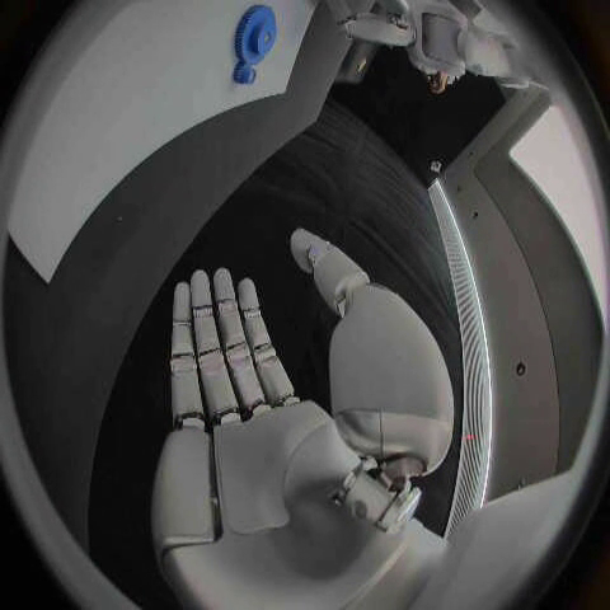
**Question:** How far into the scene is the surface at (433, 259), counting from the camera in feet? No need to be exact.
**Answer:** 4 ft from the camera.

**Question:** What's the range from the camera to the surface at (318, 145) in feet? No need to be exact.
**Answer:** The camera is 3 ft from the surface at (318, 145).

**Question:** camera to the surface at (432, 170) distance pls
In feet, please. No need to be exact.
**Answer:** That's 7 ft.

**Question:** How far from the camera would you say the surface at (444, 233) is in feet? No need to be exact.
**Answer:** Roughly 5 ft from the viewpoint.

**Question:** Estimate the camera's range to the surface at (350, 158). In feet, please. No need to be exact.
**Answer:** I'd say 4 ft.

